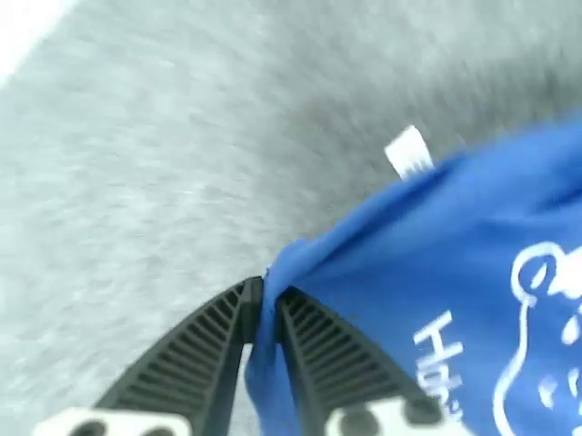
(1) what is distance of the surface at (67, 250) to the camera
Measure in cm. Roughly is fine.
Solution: 28
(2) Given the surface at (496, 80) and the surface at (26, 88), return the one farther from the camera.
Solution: surface at (26, 88)
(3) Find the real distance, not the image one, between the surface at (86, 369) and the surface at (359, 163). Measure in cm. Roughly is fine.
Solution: 22
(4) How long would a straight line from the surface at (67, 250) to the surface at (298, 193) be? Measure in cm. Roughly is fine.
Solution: 16
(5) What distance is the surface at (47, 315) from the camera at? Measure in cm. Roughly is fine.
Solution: 28
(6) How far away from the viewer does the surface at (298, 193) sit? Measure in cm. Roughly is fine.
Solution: 26
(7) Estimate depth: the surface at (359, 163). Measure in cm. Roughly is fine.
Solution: 25
